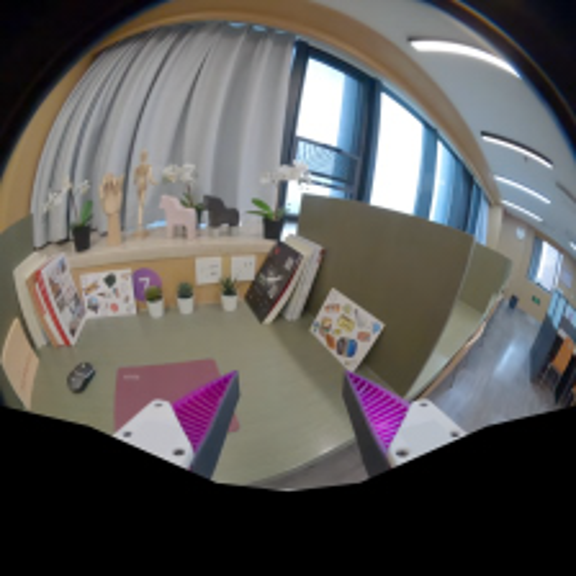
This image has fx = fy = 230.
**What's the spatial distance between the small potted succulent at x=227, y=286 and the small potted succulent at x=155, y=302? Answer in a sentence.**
The vector from the small potted succulent at x=227, y=286 to the small potted succulent at x=155, y=302 has a length of 24.4 cm.

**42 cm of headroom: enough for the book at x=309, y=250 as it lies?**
Yes

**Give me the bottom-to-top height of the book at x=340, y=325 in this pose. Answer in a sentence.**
The book at x=340, y=325 rises 12.3 cm from the table.

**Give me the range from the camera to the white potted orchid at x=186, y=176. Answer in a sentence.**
The range from the camera to the white potted orchid at x=186, y=176 is 68.4 cm.

